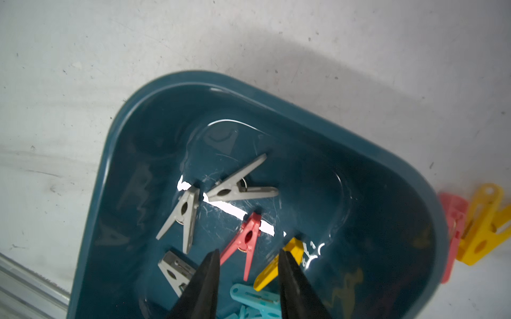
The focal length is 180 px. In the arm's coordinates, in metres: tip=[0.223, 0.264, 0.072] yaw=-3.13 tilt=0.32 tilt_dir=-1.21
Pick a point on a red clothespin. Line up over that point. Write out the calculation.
Red clothespin: pixel (243, 242)
Where the gripper would land: (258, 214)
Error right in the picture: about -0.012 m
Error up in the picture: about -0.021 m
Picture right, in the arm's axes = (cos(yaw), sin(yaw)) = (cos(-3.13), sin(-3.13)) = (-1.000, -0.012)
Picture up, in the arm's axes = (-sin(yaw), cos(yaw)) = (0.012, -1.000)
Move = error right * picture right + error up * picture up = -0.012 * (-1.000, -0.012) + (-0.021) * (0.012, -1.000) = (0.012, 0.021) m
New position = tip + move = (0.223, 0.264) + (0.012, 0.021) = (0.235, 0.285) m
Length of the move = sqrt(0.012^2 + 0.021^2) = 0.024 m
Lined up to begin with (within 0.02 m)? 0.024 >= 0.02, so no
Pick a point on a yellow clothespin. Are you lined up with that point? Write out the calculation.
Yellow clothespin: pixel (272, 271)
Where the gripper would land: (258, 214)
Error right in the picture: about 0.012 m
Error up in the picture: about -0.047 m
Picture right, in the arm's axes = (cos(yaw), sin(yaw)) = (cos(-3.13), sin(-3.13)) = (-1.000, -0.012)
Picture up, in the arm's axes = (-sin(yaw), cos(yaw)) = (0.012, -1.000)
Move = error right * picture right + error up * picture up = 0.012 * (-1.000, -0.012) + (-0.047) * (0.012, -1.000) = (-0.013, 0.047) m
New position = tip + move = (0.223, 0.264) + (-0.013, 0.047) = (0.210, 0.311) m
Length of the move = sqrt((-0.013)^2 + 0.047^2) = 0.049 m
Lined up (within 0.02 m)? 0.049 >= 0.02, so no
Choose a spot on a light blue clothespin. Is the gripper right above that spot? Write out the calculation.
Light blue clothespin: pixel (261, 300)
Where the gripper would land: (258, 214)
Error right in the picture: about 0.004 m
Error up in the picture: about -0.074 m
Picture right, in the arm's axes = (cos(yaw), sin(yaw)) = (cos(-3.13), sin(-3.13)) = (-1.000, -0.012)
Picture up, in the arm's axes = (-sin(yaw), cos(yaw)) = (0.012, -1.000)
Move = error right * picture right + error up * picture up = 0.004 * (-1.000, -0.012) + (-0.074) * (0.012, -1.000) = (-0.005, 0.074) m
New position = tip + move = (0.223, 0.264) + (-0.005, 0.074) = (0.218, 0.338) m
Length of the move = sqrt((-0.005)^2 + 0.074^2) = 0.074 m
Lined up (within 0.02 m)? 0.074 >= 0.02, so no
